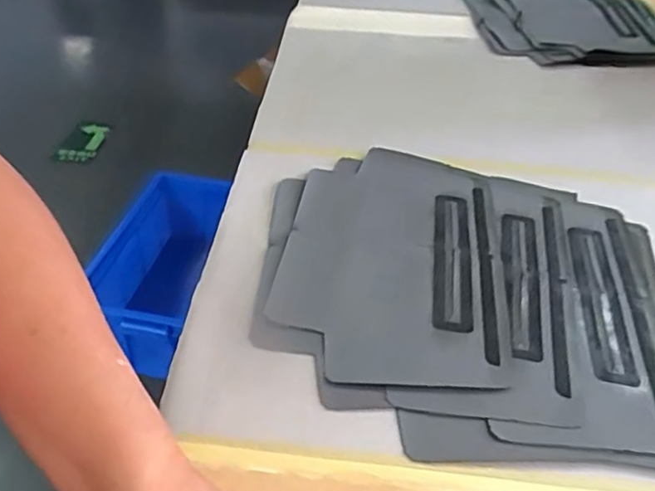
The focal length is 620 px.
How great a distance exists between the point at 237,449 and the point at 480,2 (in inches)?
34.95

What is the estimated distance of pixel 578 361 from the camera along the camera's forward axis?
1.408 ft

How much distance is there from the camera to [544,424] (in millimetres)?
388

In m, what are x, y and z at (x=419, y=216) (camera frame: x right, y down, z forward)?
(0.079, -0.025, 0.540)

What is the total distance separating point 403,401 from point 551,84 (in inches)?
23.19

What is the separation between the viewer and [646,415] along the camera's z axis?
0.395m

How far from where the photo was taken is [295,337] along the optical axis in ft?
1.420

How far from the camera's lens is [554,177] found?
0.597 meters

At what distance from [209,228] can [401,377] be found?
4.071 feet

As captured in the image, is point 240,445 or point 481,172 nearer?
point 240,445

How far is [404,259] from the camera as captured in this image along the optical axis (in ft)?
1.647

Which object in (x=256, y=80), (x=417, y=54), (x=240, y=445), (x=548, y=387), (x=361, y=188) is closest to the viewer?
(x=240, y=445)

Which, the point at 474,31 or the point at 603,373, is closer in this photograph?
the point at 603,373

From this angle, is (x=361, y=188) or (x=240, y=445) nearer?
(x=240, y=445)

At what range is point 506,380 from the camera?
40.9cm

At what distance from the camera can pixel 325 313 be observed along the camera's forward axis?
17.65 inches

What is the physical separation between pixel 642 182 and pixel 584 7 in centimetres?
46.9

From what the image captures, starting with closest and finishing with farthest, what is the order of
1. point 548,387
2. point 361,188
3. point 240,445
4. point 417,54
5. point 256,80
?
point 240,445 → point 548,387 → point 361,188 → point 417,54 → point 256,80

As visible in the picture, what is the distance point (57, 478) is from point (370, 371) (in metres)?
0.210

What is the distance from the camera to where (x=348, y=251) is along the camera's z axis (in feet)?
1.655

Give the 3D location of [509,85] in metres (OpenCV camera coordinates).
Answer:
(0.249, -0.221, 0.869)

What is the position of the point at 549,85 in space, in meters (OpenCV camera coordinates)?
(0.289, -0.210, 0.830)

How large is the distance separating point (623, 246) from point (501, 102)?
1.293 feet
